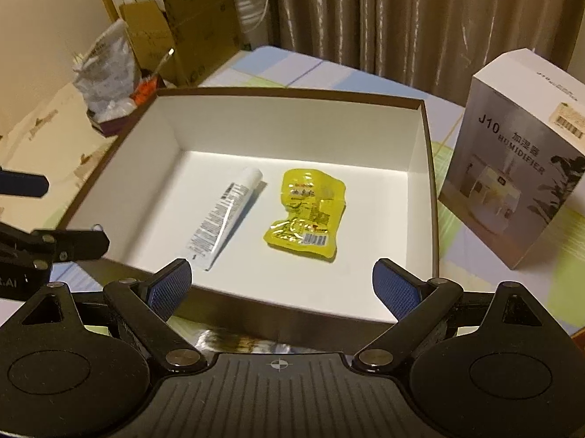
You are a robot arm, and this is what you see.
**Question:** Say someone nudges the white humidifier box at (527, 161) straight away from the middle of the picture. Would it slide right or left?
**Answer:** right

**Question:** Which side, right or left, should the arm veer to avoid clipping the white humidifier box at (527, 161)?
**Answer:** left

